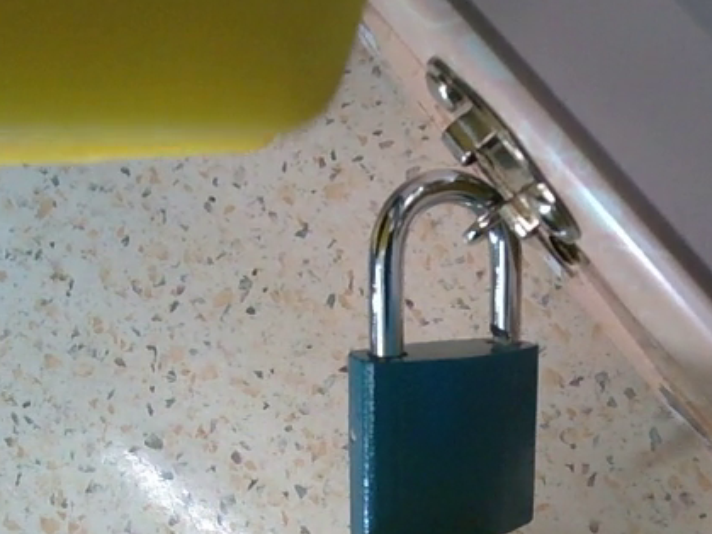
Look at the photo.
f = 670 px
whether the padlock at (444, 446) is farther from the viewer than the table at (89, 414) No
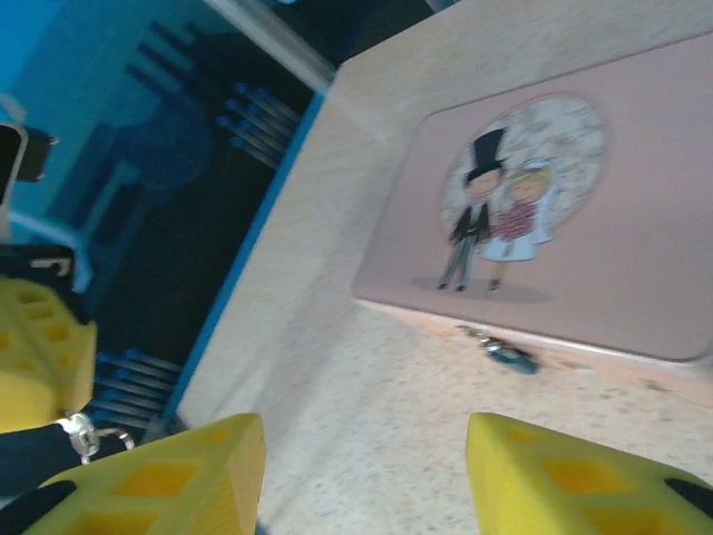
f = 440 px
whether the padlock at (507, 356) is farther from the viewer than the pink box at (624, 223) Yes
